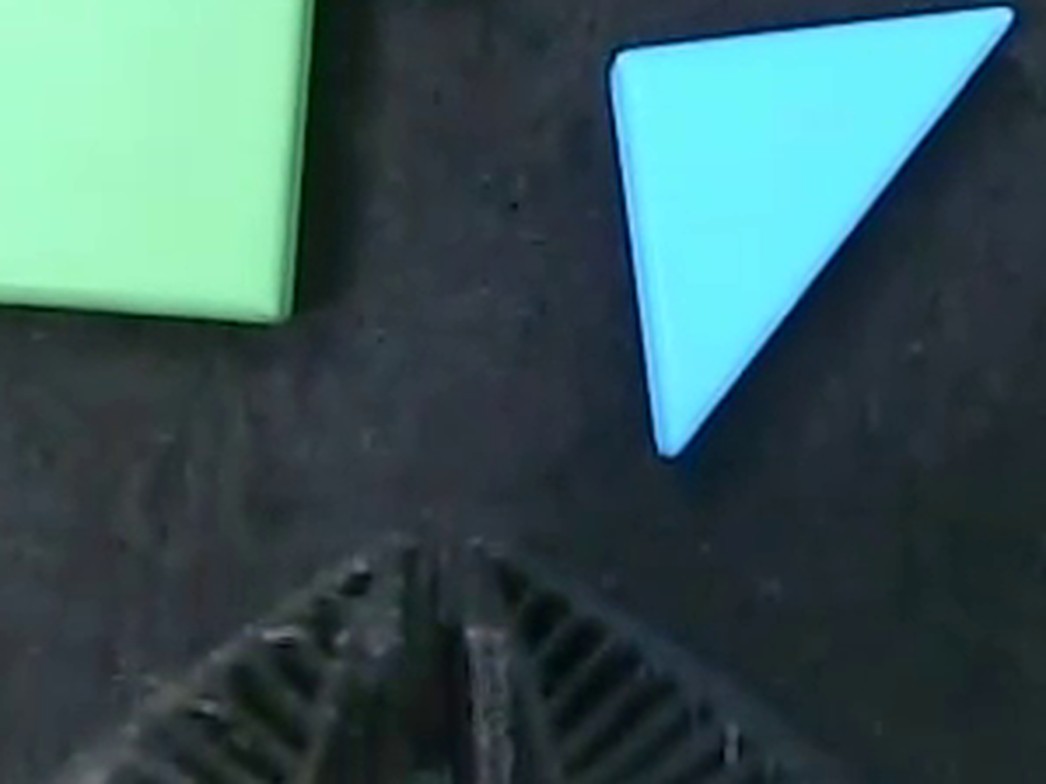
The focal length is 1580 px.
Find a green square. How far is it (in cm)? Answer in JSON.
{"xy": [89, 82], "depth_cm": 13.5}
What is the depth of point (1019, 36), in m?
0.14
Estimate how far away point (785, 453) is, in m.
0.14
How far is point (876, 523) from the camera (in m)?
0.14
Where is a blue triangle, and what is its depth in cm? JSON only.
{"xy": [764, 138], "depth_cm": 13.5}
